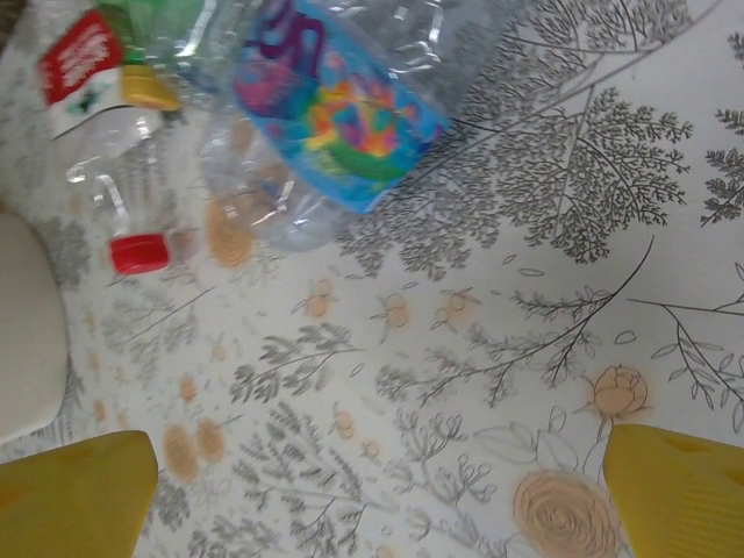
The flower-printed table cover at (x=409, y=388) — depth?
207 millimetres.
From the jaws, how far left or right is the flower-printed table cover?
Right by 15 millimetres.
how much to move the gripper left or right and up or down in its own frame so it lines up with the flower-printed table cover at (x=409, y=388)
Right by 15 millimetres / down by 61 millimetres.
